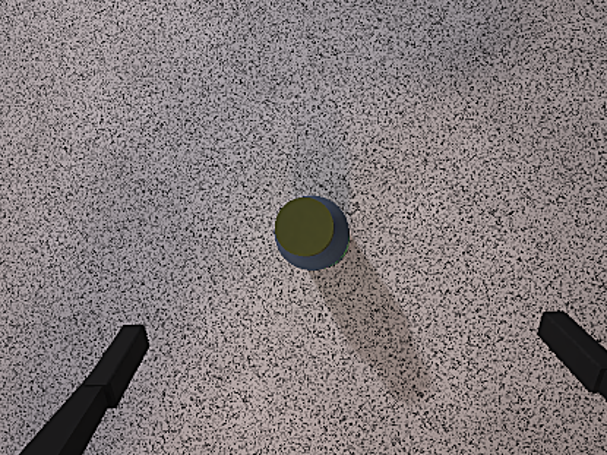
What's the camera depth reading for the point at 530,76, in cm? 29.2 centimeters
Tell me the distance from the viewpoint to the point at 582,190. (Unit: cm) 27.9 centimeters
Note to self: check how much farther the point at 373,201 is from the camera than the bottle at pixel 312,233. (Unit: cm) 12.0 centimeters
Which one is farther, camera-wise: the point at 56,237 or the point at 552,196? the point at 56,237
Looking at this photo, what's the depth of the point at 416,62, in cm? 30.5 centimeters
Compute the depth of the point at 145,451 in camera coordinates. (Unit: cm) 30.3 centimeters
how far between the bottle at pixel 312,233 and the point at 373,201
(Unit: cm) 13.4 centimeters
